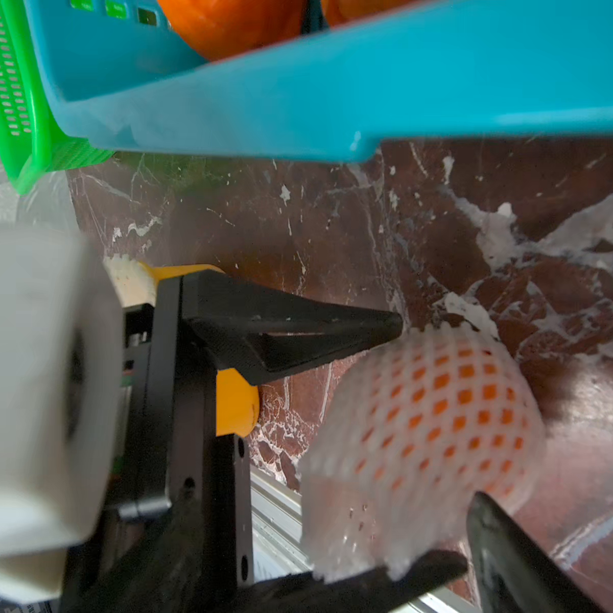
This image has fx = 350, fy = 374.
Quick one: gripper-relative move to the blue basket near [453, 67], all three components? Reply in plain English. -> 0.013 metres right, 0.093 metres up and 0.016 metres back to reach the blue basket near [453, 67].
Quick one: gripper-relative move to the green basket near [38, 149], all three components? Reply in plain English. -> 0.219 metres left, 0.072 metres up and 0.212 metres forward to reach the green basket near [38, 149].
